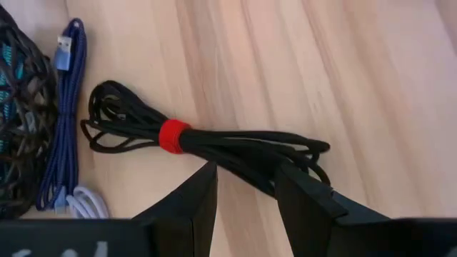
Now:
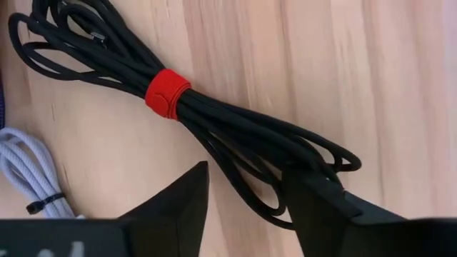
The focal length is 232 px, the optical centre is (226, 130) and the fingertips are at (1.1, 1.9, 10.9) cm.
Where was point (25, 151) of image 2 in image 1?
[90, 204]
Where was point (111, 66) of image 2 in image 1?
[135, 133]
